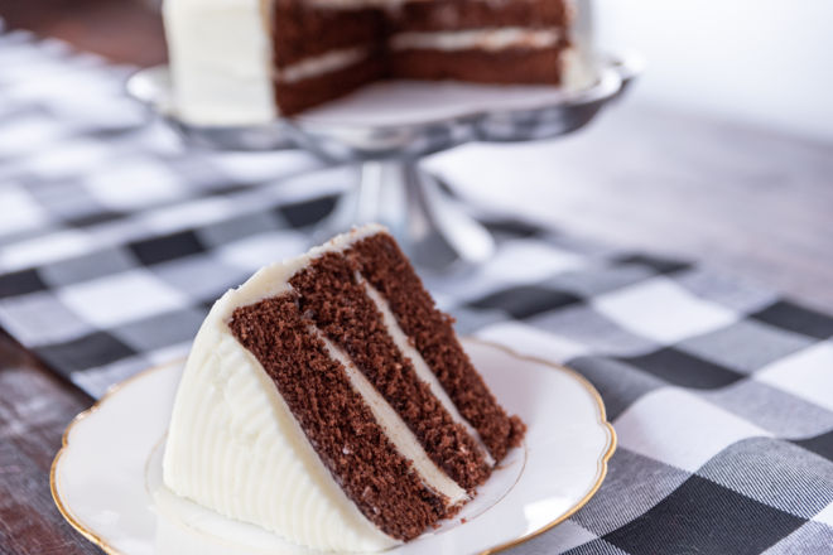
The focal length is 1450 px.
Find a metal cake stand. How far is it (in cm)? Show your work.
Location: (400, 154)
Opposite edges: (135, 97), (627, 86)
Apparent span = sqrt((627 - 135)^2 + (97 - 86)^2) = 492 px
True span ≈ 28.1 cm
Depth = focal length * true span / apparent span = 1450 * 28.1 / 492 = 82.8 cm
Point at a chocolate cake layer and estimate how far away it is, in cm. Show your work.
Location: (337, 418)
Opposite edges: (251, 304), (420, 531)
Apparent span = sqrt((420 - 251)^2 + (531 - 304)^2) = 283 px
True span ≈ 10.5 cm
Depth = focal length * true span / apparent span = 1450 * 10.5 / 283 = 53.8 cm
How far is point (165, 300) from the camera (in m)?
0.814
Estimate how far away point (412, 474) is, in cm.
54.9
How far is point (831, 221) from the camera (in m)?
0.952
